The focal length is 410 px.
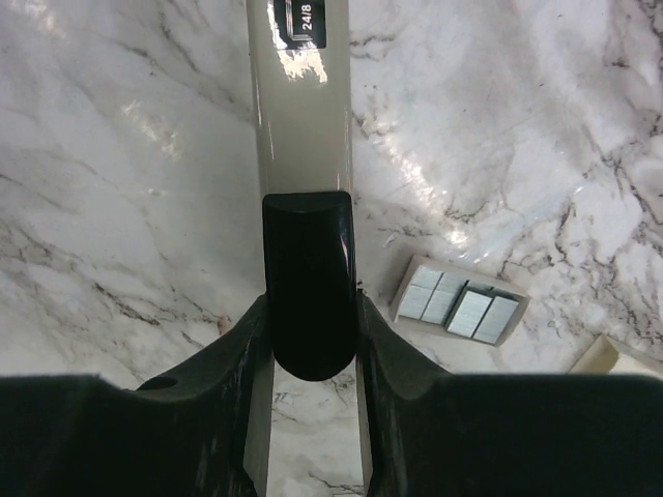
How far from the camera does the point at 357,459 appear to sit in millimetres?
226

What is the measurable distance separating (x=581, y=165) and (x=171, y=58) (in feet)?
0.549

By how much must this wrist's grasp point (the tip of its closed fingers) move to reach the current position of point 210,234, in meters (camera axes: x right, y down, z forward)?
(-0.044, -0.026, 0.014)

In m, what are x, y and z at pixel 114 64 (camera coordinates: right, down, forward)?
(-0.074, -0.063, 0.135)

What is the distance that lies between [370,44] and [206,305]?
4.84 inches

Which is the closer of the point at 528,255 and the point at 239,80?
the point at 239,80

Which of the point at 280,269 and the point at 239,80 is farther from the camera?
the point at 239,80

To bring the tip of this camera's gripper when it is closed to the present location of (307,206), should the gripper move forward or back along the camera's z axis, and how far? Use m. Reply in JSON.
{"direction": "back", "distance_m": 0.030}

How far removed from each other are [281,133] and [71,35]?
8.0 cm

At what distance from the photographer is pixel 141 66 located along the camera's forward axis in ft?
0.449

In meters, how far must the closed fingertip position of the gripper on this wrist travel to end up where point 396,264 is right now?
0.047

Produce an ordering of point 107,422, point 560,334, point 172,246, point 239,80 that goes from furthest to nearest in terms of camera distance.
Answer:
point 560,334, point 172,246, point 239,80, point 107,422

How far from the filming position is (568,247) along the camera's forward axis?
0.188 metres

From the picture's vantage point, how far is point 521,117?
161 mm

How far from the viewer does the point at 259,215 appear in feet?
0.534

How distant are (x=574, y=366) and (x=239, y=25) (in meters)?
0.229

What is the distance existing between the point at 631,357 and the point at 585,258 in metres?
0.060

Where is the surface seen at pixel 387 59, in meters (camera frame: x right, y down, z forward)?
(0.019, -0.069, 0.146)

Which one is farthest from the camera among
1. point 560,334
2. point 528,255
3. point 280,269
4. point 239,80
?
point 560,334

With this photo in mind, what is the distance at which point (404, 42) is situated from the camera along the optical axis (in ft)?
0.473

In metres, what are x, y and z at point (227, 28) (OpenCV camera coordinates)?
(-0.036, -0.075, 0.136)

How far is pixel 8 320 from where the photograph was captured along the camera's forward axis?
6.58 inches

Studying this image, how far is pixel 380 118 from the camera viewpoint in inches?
6.06

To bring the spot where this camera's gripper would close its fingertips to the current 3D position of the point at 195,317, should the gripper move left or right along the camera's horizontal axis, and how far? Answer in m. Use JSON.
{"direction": "left", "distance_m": 0.055}

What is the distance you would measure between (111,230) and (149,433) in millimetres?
133

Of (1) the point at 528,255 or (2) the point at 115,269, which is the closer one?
(2) the point at 115,269

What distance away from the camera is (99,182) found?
0.150 metres
